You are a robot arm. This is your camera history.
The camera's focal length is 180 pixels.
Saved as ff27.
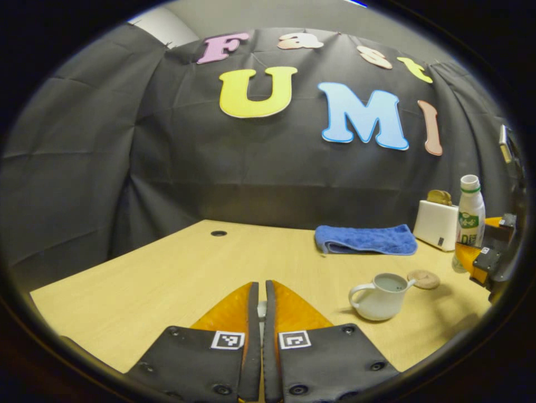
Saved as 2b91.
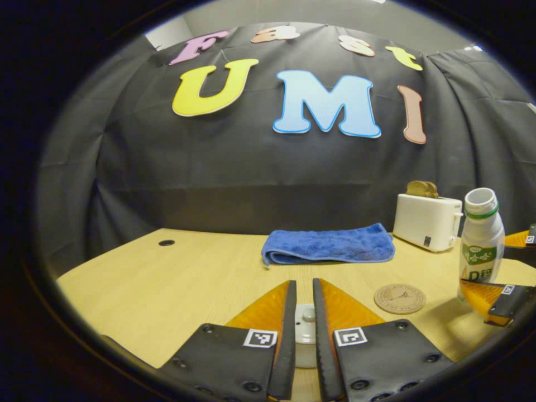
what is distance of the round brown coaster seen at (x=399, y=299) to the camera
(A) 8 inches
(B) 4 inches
A
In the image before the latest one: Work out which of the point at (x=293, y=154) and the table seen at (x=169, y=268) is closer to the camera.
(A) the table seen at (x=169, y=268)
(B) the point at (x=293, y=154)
A
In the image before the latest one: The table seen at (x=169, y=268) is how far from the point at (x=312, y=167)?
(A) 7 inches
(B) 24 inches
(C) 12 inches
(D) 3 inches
B
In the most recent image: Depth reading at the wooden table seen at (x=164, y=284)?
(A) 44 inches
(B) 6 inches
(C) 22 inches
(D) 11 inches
D
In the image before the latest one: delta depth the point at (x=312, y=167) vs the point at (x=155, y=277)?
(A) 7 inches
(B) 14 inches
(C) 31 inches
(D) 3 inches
B
